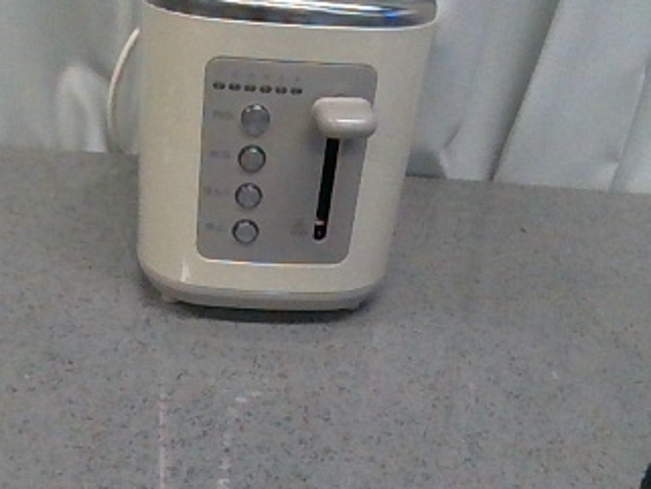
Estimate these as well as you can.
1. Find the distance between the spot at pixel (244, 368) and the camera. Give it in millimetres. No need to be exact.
444 millimetres
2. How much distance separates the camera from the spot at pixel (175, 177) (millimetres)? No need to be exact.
434 millimetres
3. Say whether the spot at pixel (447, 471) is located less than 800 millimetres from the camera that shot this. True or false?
True
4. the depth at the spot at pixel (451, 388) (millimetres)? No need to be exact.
454 millimetres
